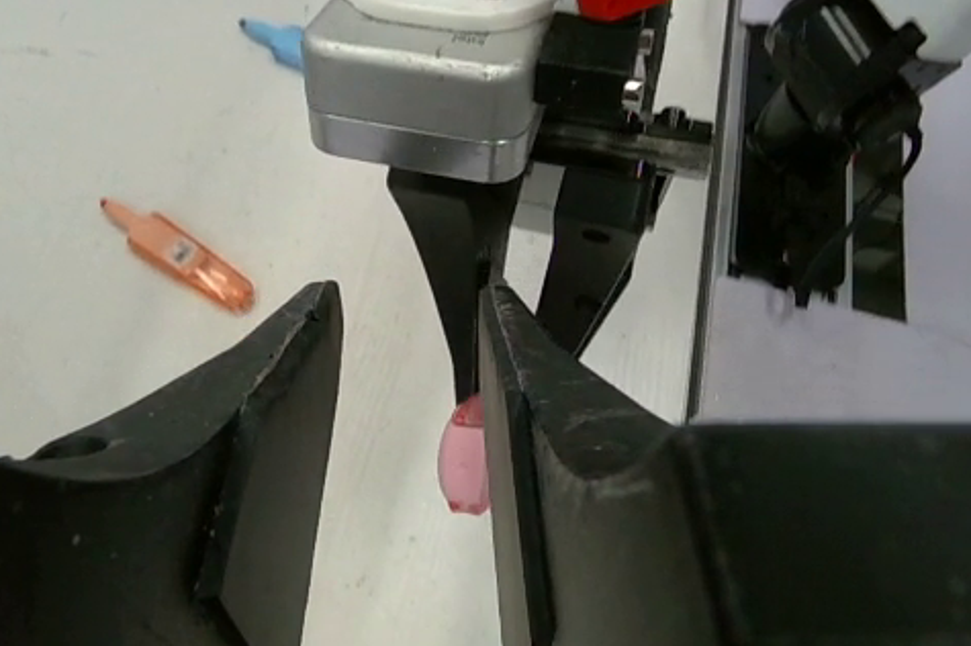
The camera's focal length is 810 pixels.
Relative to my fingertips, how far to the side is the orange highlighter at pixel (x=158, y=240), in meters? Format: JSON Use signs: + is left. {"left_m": 0.164}
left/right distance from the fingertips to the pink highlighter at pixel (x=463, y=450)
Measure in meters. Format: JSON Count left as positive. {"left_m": -0.012}
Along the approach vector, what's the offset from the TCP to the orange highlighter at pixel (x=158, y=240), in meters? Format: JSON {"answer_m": 0.209}
